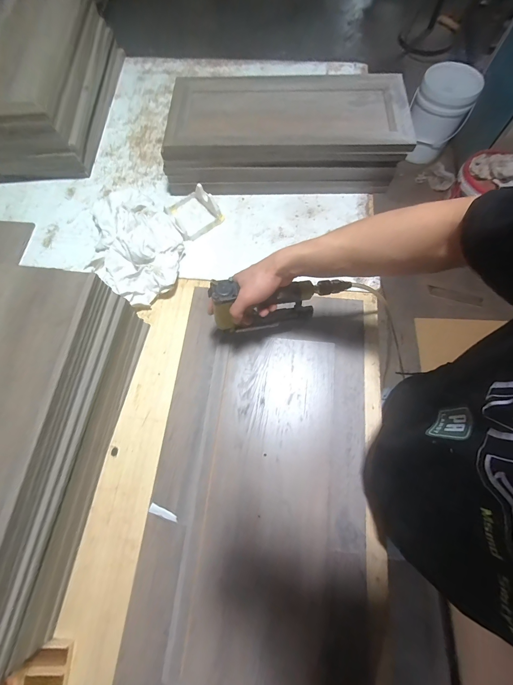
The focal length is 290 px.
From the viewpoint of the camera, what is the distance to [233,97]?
26.64 inches

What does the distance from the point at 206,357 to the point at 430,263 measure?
0.415 metres

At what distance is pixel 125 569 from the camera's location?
470 mm

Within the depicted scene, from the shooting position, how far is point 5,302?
449 millimetres

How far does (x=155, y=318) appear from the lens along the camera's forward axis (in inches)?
24.55

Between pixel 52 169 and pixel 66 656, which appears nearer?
pixel 66 656

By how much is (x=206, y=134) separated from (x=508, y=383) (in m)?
0.713

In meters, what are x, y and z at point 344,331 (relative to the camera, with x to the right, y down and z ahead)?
(0.180, -0.023, 0.590)

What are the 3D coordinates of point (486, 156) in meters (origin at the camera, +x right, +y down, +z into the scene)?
(1.104, -0.891, 1.379)

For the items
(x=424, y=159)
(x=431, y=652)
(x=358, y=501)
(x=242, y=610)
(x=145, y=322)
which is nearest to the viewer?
(x=242, y=610)

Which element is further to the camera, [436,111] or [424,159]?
[424,159]

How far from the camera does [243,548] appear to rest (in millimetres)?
448

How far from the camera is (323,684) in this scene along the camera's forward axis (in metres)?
0.377

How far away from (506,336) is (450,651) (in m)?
1.369

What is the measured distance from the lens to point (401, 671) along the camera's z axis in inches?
38.85

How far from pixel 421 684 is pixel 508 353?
1354 millimetres

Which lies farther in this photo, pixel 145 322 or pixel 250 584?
pixel 145 322

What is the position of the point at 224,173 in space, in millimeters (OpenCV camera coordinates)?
(-75, -401, 682)

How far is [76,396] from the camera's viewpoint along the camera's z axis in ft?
1.513

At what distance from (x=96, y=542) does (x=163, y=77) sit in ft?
4.081

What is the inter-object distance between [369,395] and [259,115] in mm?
660

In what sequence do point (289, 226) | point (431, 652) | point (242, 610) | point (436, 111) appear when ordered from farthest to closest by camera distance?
point (436, 111), point (431, 652), point (289, 226), point (242, 610)

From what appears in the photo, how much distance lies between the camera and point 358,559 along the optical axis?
46.4 centimetres
